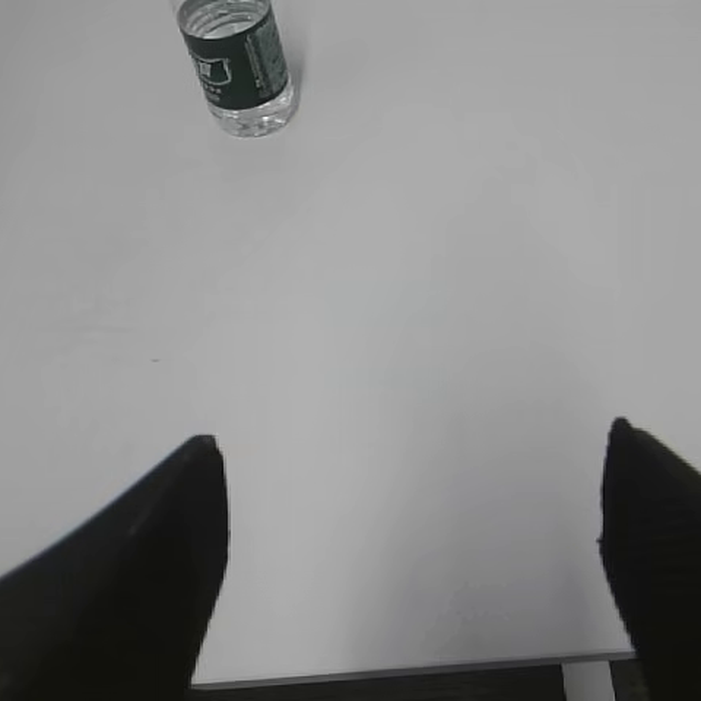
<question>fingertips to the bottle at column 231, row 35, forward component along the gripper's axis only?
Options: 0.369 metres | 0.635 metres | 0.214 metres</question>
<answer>0.369 metres</answer>
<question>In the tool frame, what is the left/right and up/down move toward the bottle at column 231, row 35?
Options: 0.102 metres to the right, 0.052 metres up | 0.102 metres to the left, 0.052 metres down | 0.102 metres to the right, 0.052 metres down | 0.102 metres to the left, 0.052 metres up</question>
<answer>0.102 metres to the left, 0.052 metres up</answer>
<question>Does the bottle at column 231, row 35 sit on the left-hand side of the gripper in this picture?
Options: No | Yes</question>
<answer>Yes</answer>
